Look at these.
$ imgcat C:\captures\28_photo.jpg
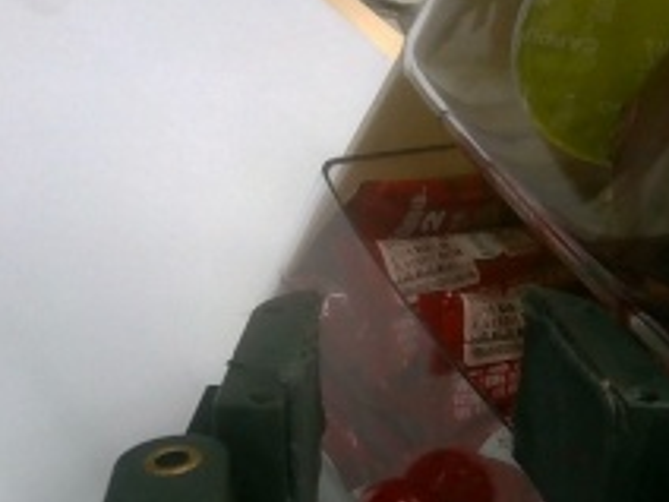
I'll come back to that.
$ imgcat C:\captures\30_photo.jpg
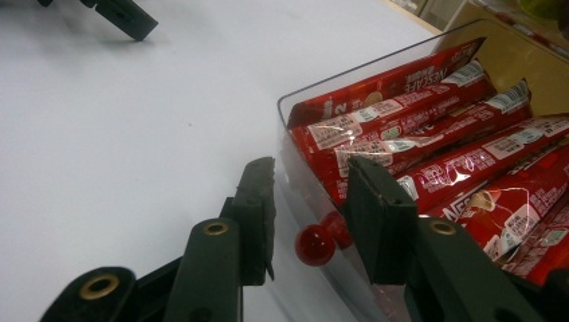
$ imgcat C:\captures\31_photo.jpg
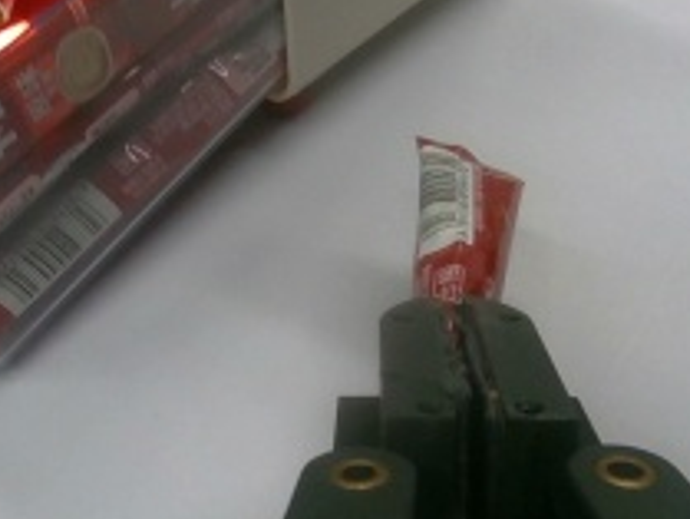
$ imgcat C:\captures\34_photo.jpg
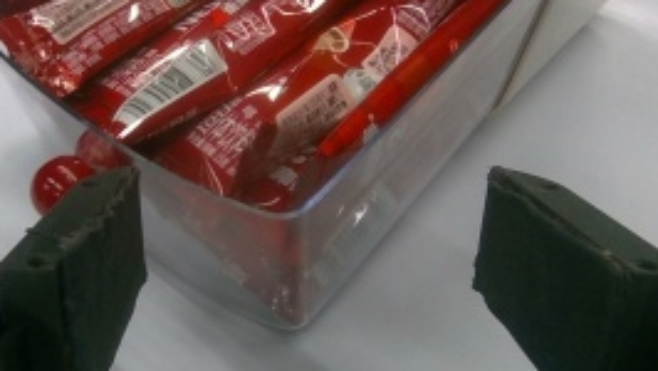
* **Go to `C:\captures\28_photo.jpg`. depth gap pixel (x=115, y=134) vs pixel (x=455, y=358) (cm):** 14.0
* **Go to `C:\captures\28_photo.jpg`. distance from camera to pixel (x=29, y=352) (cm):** 17.2
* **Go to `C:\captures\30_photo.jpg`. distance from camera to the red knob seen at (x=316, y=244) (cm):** 10.0
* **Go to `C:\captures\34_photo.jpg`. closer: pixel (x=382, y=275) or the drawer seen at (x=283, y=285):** drawer seen at (x=283, y=285)
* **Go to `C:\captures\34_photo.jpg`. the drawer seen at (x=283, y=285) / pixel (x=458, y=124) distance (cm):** 8.0
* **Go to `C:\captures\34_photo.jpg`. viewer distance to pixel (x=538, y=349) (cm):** 8.5
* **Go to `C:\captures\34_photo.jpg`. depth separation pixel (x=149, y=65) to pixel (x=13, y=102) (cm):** 4.2
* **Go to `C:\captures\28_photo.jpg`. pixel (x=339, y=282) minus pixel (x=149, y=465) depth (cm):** 6.8
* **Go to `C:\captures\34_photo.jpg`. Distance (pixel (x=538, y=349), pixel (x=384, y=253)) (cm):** 8.5
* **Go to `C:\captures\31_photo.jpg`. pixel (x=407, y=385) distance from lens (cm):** 8.3
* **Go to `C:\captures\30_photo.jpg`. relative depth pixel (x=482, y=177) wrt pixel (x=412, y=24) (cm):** -26.9
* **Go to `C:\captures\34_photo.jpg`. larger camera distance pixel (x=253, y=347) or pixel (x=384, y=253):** pixel (x=384, y=253)
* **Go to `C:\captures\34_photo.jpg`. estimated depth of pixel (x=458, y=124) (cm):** 16.9
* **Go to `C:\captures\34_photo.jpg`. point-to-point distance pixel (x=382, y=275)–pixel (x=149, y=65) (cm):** 9.1
